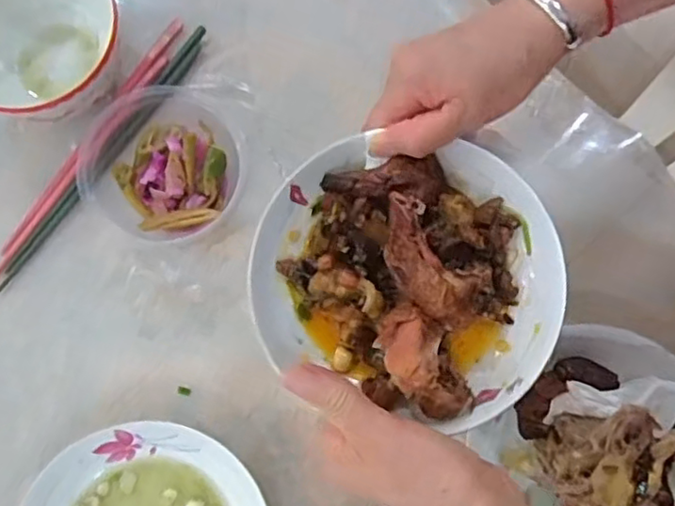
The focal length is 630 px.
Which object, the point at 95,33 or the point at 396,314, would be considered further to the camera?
the point at 95,33

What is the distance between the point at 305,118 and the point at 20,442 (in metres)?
0.317

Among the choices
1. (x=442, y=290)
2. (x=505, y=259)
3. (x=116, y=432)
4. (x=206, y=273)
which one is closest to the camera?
(x=442, y=290)

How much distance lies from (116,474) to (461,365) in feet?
0.834

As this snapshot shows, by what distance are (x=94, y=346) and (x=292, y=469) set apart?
171 millimetres

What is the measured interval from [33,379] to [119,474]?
0.097 meters

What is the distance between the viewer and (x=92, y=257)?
0.470 meters

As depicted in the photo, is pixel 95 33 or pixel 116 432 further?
pixel 95 33

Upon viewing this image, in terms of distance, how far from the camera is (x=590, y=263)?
0.470 meters

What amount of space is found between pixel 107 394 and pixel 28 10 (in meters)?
0.296

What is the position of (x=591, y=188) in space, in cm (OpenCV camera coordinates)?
(19.4, -4.9, 48.1)

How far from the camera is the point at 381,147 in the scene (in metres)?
0.349

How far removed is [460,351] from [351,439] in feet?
0.270

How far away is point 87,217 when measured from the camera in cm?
47.0

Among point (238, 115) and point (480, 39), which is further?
point (238, 115)

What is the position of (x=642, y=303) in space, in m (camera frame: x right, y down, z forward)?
(0.226, 0.037, 0.467)

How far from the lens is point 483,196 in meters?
0.361

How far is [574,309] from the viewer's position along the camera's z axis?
1.519 ft

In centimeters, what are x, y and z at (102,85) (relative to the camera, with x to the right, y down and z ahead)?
(-16.5, -11.8, 44.3)

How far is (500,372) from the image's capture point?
33.6 centimetres

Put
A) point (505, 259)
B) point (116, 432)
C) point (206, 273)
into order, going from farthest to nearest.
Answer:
point (206, 273)
point (116, 432)
point (505, 259)

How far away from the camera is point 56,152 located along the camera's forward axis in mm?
490

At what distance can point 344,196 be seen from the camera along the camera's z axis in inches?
14.15
